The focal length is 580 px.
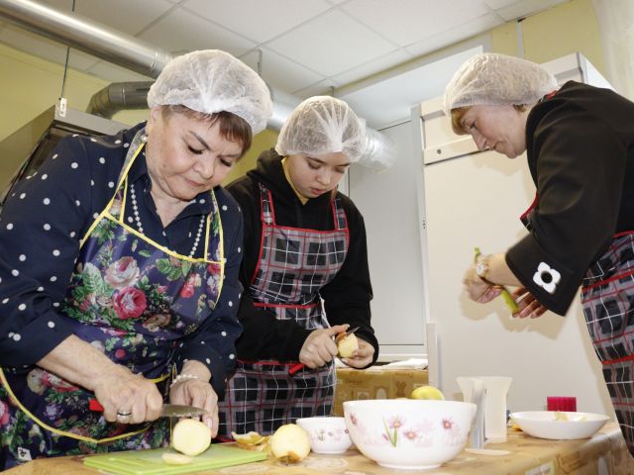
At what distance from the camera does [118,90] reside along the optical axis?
363 centimetres

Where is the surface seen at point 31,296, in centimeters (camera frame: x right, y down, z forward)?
(-49, 10, 99)

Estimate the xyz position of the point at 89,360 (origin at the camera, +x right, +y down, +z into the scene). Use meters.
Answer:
(-0.39, 0.21, 1.00)

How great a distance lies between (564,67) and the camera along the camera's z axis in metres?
2.16

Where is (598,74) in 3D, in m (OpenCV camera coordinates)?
(1.10, -0.64, 2.29)

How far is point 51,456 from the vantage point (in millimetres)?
1091

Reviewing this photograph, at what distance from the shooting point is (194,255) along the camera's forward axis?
127cm

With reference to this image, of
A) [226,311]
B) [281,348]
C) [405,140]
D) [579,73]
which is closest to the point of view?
[226,311]

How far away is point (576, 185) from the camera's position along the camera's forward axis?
1.08 meters

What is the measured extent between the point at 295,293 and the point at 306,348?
236 millimetres

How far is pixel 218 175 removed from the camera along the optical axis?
126 cm

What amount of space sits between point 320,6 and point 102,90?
4.91 feet

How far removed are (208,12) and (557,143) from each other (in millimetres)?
2771

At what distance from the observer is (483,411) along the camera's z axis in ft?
3.71

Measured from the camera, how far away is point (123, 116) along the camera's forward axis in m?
4.44

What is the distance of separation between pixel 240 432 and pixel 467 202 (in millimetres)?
1284

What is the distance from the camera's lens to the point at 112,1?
3.33 m

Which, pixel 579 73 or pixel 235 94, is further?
pixel 579 73

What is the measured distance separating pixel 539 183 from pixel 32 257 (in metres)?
0.96

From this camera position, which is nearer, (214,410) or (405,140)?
(214,410)

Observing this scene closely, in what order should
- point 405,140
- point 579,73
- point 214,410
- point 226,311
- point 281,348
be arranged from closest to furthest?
point 214,410 → point 226,311 → point 281,348 → point 579,73 → point 405,140

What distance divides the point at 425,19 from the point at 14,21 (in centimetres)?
224

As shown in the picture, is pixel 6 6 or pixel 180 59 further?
pixel 6 6
